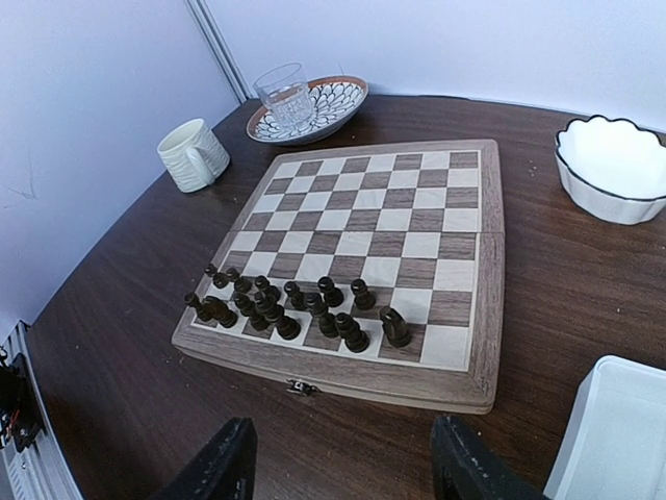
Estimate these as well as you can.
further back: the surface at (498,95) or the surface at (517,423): the surface at (498,95)
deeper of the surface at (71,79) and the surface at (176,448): the surface at (71,79)
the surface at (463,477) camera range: 6.6 centimetres
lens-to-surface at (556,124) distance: 38.2 centimetres
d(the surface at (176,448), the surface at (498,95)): 60.6 centimetres
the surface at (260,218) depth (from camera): 38.8 centimetres
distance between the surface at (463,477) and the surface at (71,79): 76.5 centimetres
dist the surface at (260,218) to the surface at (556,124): 39.3 centimetres
